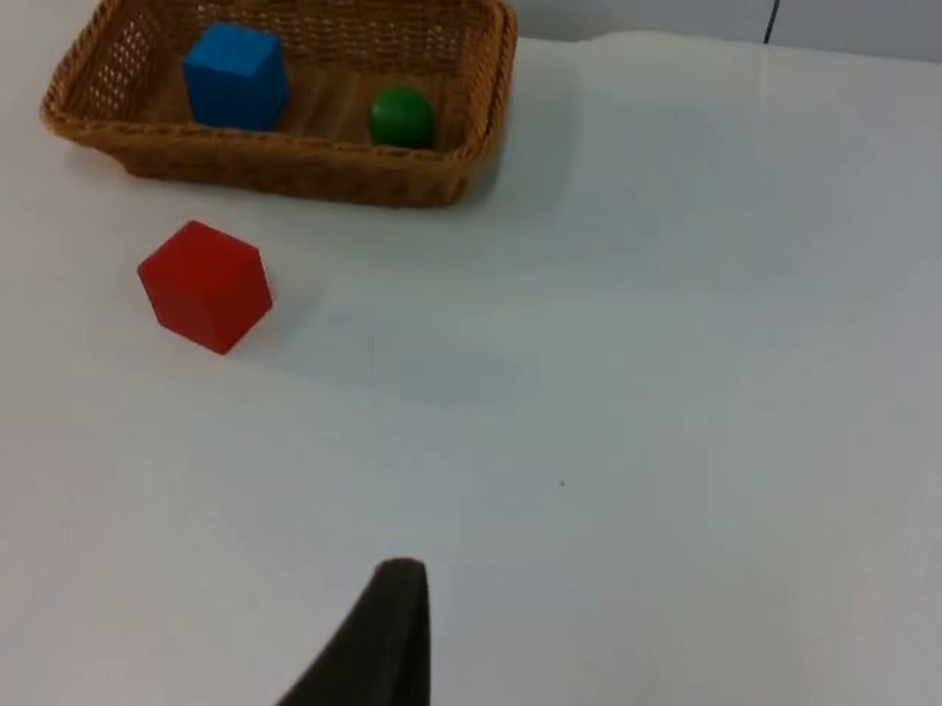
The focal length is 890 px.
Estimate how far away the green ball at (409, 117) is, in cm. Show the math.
Actual span ≈ 4.3 cm
Edges: (370, 117), (434, 117)
Apparent span = 434 - 370 = 64 px
Distance = focal length * actual span / apparent span = 890 * 4.3 / 64 = 59.8 cm
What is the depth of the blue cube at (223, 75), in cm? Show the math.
Actual span ≈ 7.0 cm
Edges: (184, 72), (285, 80)
Apparent span = sqrt((285 - 184)^2 + (80 - 72)^2) = 101 px
Distance = focal length * actual span / apparent span = 890 * 7.0 / 101 = 61.7 cm
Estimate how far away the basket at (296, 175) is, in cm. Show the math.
Actual span ≈ 30.3 cm
Edges: (41, 103), (508, 103)
Apparent span = 508 - 41 = 467 px
Distance = focal length * actual span / apparent span = 890 * 30.3 / 467 = 57.7 cm
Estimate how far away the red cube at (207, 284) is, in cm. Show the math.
Actual span ≈ 6.6 cm
Edges: (165, 242), (251, 328)
Apparent span = sqrt((251 - 165)^2 + (328 - 242)^2) = 122 px
Distance = focal length * actual span / apparent span = 890 * 6.6 / 122 = 48.1 cm
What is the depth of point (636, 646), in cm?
41.3
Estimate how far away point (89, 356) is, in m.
0.521
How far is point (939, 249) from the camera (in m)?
0.576
